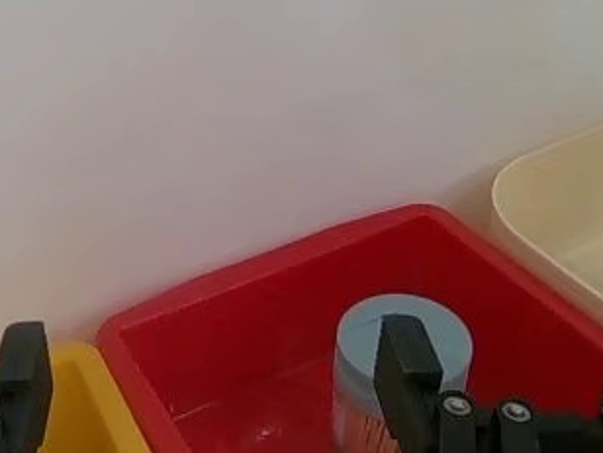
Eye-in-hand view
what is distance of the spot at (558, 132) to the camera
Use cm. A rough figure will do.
Close to 45 centimetres.
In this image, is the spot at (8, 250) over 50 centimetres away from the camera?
No
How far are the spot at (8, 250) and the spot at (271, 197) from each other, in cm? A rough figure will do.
roughly 12 centimetres
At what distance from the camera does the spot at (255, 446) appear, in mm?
Approximately 358 millimetres.
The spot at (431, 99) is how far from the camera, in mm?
About 381 millimetres.
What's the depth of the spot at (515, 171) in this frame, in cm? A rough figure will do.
About 42 centimetres from the camera.
